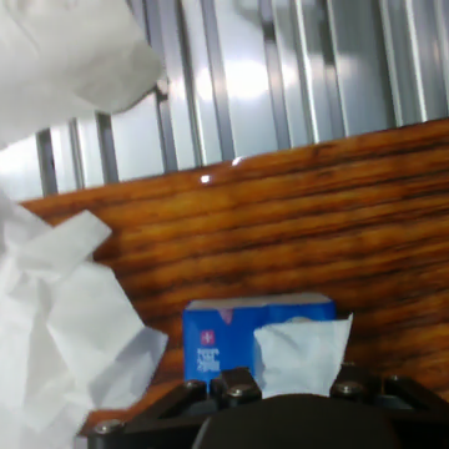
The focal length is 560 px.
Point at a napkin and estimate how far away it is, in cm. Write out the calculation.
Position in the image: (301, 356)
Edge pixels: (255, 358), (343, 356)
Apparent span = √((343 − 255)² + (358 − 356)²) = 88 px
True span ≈ 5.1 cm
Distance = focal length × true span ÷ apparent span = 560 × 5.1 ÷ 88 = 32.5 cm
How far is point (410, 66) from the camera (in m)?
0.403
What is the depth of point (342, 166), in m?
0.392
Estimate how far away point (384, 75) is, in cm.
40.1
